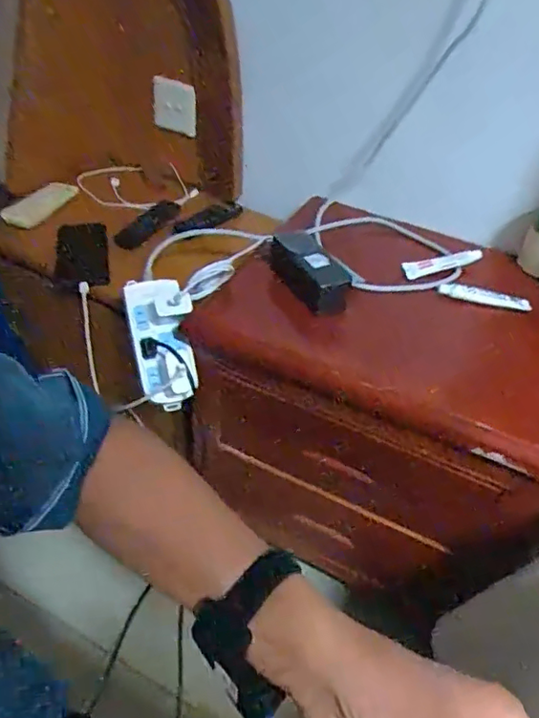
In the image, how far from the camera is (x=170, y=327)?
2.503ft

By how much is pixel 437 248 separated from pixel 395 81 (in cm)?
47.0

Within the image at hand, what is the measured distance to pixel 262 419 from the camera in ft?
2.721

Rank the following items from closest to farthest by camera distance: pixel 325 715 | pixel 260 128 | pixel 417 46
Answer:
pixel 325 715 → pixel 417 46 → pixel 260 128

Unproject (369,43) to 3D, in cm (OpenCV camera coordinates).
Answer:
(17.9, -56.5, 102.7)

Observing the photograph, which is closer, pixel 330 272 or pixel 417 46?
pixel 330 272

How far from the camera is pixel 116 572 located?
782 millimetres

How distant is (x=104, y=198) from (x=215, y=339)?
47.9cm

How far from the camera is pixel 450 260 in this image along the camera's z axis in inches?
33.38

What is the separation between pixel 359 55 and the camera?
106.2 centimetres

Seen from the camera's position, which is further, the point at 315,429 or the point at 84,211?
the point at 84,211

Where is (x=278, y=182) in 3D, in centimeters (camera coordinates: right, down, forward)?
(2.5, -48.6, 158.1)

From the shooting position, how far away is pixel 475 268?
85.1cm

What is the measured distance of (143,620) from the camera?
2.809 ft

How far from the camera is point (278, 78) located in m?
1.121

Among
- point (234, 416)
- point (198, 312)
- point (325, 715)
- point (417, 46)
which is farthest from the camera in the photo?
point (417, 46)

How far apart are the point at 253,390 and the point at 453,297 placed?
0.312 metres

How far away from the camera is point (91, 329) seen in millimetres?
946

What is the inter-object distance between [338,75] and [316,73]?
0.043 meters

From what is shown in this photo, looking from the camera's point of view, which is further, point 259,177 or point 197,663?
point 259,177

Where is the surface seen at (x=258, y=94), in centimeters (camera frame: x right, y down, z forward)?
(-2.3, -54.7, 118.3)

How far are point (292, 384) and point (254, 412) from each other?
78 millimetres

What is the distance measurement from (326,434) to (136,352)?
0.946ft
